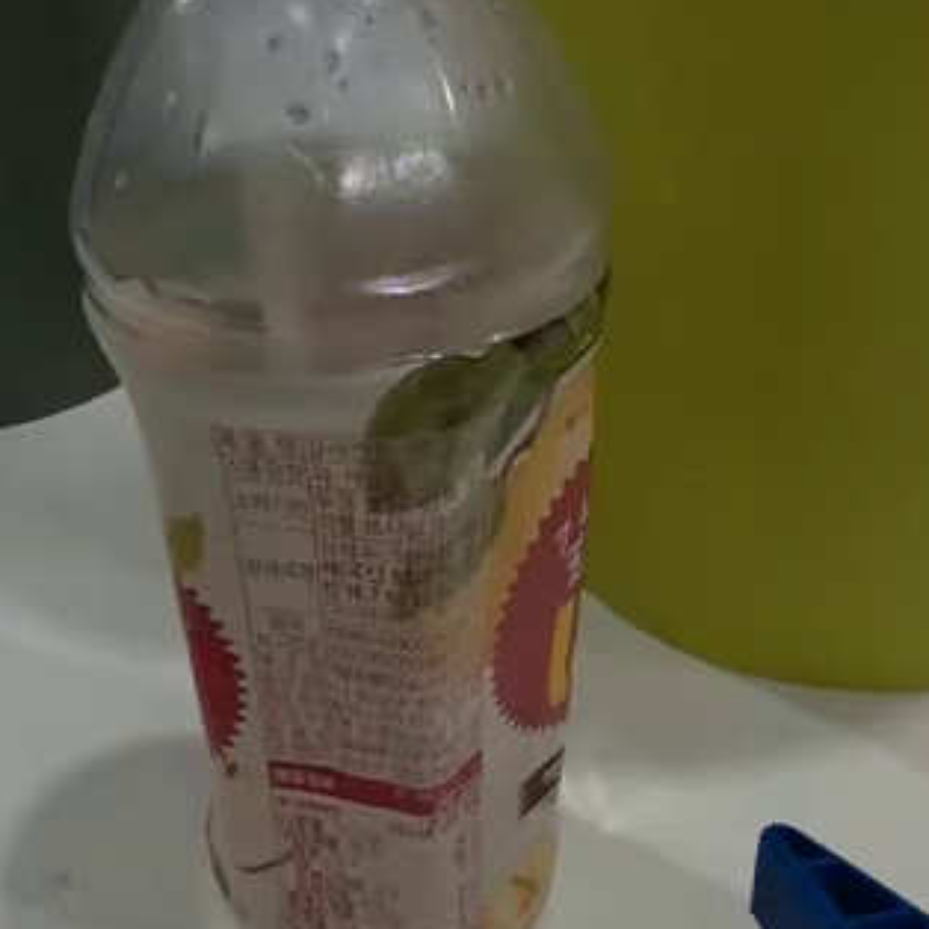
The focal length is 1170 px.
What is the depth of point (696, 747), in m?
0.262
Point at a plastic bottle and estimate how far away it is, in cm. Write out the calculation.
Location: (356, 477)
Endpoints: (87, 306), (602, 306)
Apparent size = 602 − 87 = 515 px
Physical size ≈ 6.1 cm
Distance from the camera = focal length × physical size ÷ apparent size = 1170 × 6.1 ÷ 515 = 13.9 cm
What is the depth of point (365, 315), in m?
0.122
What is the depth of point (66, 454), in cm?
36.9
